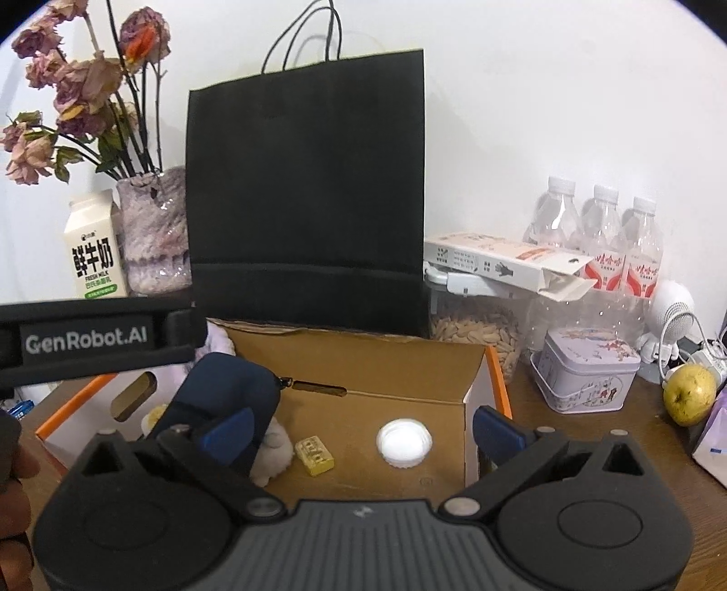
Q: Not the pixel distance, the real one: how far is the white cap at column 403, row 442 from the open cardboard box at column 399, row 399?
A: approx. 0.079 m
Q: Seen from the camera, which is farther off, the white cap at column 403, row 442 or the open cardboard box at column 399, row 399?
A: the open cardboard box
Q: How far back from the lens is the spot at column 438, row 457?
A: approx. 0.263 m
Q: How much distance separates the camera from the small yellow block at column 314, row 456?
A: approx. 0.251 m
Q: Distance, the small yellow block at column 314, row 456 to the navy pouch at column 218, row 395?
A: approx. 0.090 m
Q: What distance separates the navy pouch at column 218, row 395 from the camera?
A: approx. 0.214 m
Q: What's the z-distance of the spot at column 283, row 397 from the camera?
A: approx. 0.337 m
